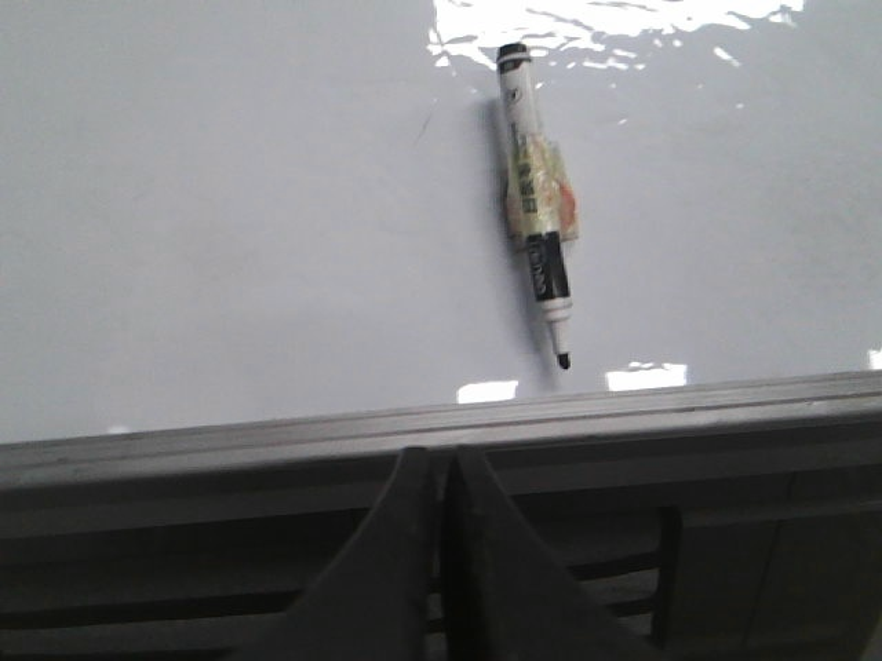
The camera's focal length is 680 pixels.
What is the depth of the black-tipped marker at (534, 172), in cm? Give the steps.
True span ≈ 13.4 cm
Edges: (510, 45), (570, 360)
Span in pixels = √((570 − 510)² + (360 − 45)²) = 321 px
Distance = focal length × true span / span in pixels = 680 × 13.4 / 321 = 28.4 cm
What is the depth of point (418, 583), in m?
0.07
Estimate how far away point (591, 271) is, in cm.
29.7
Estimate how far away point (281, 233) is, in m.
0.29
